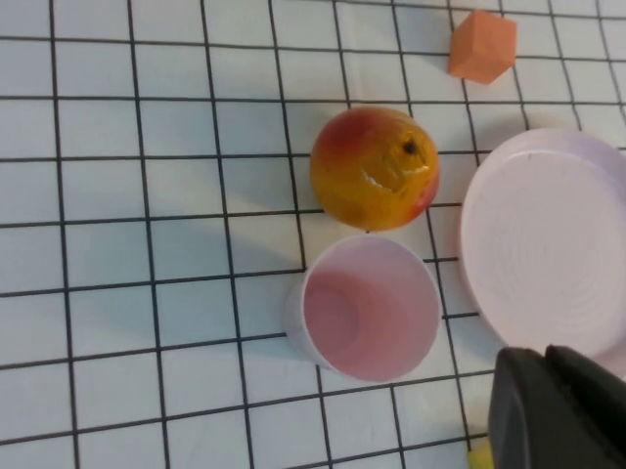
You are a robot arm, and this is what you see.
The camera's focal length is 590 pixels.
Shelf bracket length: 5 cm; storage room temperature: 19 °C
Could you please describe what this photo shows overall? The photo looks down on a white surface marked with a grid of dark lines. A pale pink cup, a round red and yellow fruit-like object, an orange block and a pale round plate are set out on it. A dark gripper part and a bit of something yellow show near the bottom right corner.
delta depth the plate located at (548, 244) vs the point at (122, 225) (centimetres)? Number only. 7.3
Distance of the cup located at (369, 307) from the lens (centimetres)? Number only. 39.1
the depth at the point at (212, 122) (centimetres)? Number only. 40.7
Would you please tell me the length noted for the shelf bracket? The shelf bracket's noted length is 5 cm.
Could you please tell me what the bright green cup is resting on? The cup is pale pink, not green; it rests on the gridded surface.
